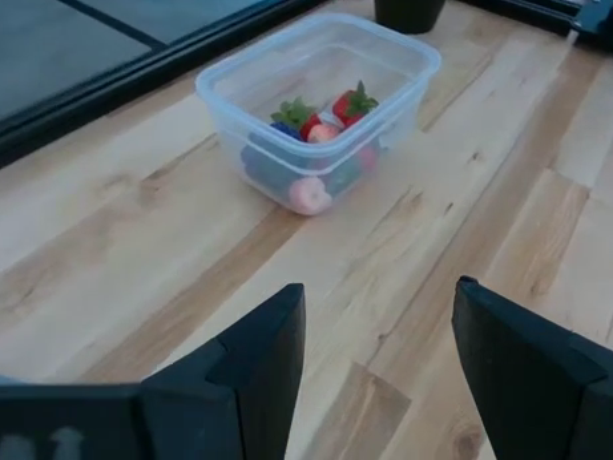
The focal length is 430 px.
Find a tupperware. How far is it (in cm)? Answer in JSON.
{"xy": [334, 52], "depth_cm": 39.5}
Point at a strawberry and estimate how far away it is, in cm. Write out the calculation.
Location: (354, 103)
Edge pixels: (338, 116), (366, 95)
Size in pixels = sqrt((366 - 338)^2 + (116 - 95)^2) = 35 px
Real size: about 3.2 cm
Distance from the camera = focal length * real size / size in pixels = 430 * 3.2 / 35 = 39.3 cm
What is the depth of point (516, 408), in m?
0.074
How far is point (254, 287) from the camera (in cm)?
28.8
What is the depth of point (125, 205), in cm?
32.5
